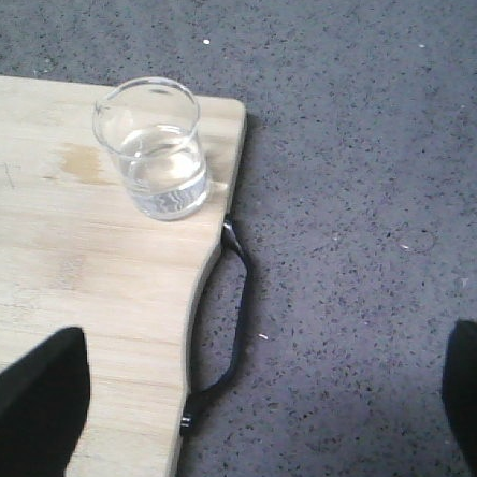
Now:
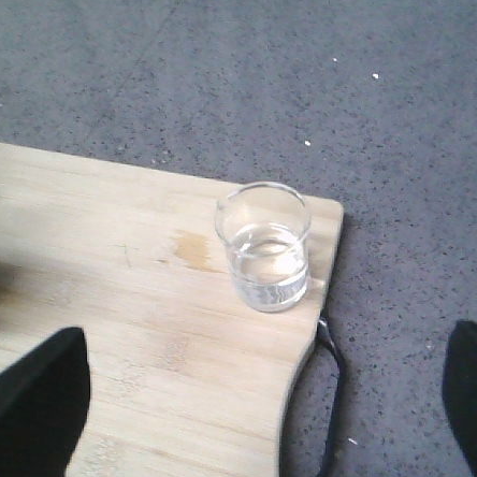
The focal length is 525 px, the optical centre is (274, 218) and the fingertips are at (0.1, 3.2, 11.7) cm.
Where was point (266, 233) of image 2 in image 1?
[159, 137]
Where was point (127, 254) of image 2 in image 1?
[8, 173]
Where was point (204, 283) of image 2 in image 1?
[97, 196]
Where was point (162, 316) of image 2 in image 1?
[53, 235]
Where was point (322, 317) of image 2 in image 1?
[227, 220]
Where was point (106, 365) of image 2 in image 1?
out of view
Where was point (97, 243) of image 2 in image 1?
out of view
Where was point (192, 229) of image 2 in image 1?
[81, 141]
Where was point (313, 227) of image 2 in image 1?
[211, 128]
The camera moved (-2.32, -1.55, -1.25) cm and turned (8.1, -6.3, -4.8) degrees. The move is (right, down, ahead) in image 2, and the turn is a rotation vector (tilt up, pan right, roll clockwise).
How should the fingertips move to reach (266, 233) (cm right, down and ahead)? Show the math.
In image 1: (159, 137)
Lens distortion: small
Without the rotation = (159, 137) rotated by (-8.1, 6.3, 4.8) degrees = (223, 206)
Parallax in x = 223 − 266 = -43 px
Pixels from centre = 223 − 274 = -51 px
Depth = (focal length × move right − pixels from centre × move ahead) ÷ parallax = (525 × (-2.32) − (-51) × (-1.25)) ÷ (-43) = (-1218 − 63.75) ÷ (-43) = -1281.75 ÷ (-43) = 29.8 cm
Right of the camera = (x − centre x) × depth ÷ focal length = (266 − 274) × 29.8 ÷ 525 = -0.5 cm
Down from the camera = (y − centre y) × depth ÷ focal length = (233 − 218) × 29.8 ÷ 525 = 0.9 cm
Offset = (right, down, depth) − fingertips = (-0.5, 0.9, 29.8) − (0.1, 3.2, 11.7) = (-0.6, -2.3, 18.1) cm
Would closing now pinch that exact spot? no
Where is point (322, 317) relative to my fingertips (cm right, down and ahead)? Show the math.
In image 1: (227, 220)
Lens distortion: small
Without the rotation = (227, 220) rotated by (-8.1, 6.3, 4.8) degrees = (282, 293)
Parallax in x = 282 − 322 = -40 px
Pixels from centre = 282 − 274 = 8 px
Depth = (focal length × move right − pixels from centre × move ahead) ÷ parallax = (525 × (-2.32) − 8 × (-1.25)) ÷ (-40) = (-1218 − (-10)) ÷ (-40) = -1208 ÷ (-40) = 30.2 cm
Right of the camera = (x − centre x) × depth ÷ focal length = (322 − 274) × 30.2 ÷ 525 = 2.8 cm
Down from the camera = (y − centre y) × depth ÷ focal length = (317 − 218) × 30.2 ÷ 525 = 5.7 cm
Offset = (right, down, depth) − fingertips = (2.8, 5.7, 30.2) − (0.1, 3.2, 11.7) = (2.7, 2.5, 18.5) cm
Would closing now pinch that exact spot? no
